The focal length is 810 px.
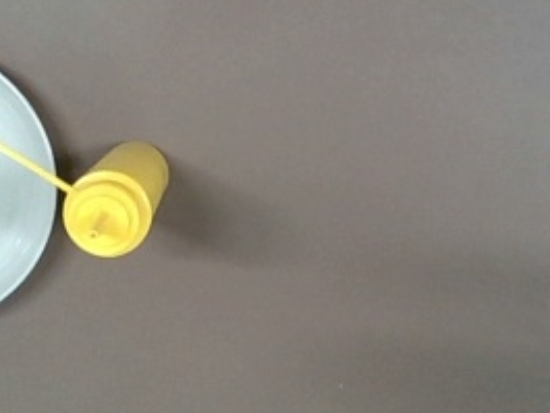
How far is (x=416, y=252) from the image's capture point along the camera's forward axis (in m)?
0.591

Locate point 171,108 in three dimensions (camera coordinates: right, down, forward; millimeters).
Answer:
(-73, -69, 562)

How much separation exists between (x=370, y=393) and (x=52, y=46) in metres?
0.341

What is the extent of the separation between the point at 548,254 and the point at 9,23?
42.1 cm

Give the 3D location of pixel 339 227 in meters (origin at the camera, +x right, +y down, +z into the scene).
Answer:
(0.046, 0.014, 0.584)

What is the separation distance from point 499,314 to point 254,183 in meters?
0.206

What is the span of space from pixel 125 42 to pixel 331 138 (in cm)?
15.9

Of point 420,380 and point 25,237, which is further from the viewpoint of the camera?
point 420,380

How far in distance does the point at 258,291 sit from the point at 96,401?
0.146 metres

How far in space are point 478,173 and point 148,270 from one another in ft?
0.814

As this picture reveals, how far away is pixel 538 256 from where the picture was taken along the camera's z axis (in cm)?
59.6

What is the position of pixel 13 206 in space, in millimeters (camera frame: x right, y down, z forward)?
(-184, 0, 564)

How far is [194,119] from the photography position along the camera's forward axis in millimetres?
564

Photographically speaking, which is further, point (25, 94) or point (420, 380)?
point (420, 380)

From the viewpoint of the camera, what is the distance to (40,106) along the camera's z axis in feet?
1.831

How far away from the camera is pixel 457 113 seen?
1.879ft

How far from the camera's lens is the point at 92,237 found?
42.3 cm

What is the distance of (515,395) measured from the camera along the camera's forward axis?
615 millimetres

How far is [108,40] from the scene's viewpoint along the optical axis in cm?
55.1

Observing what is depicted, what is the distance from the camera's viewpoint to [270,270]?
588 millimetres
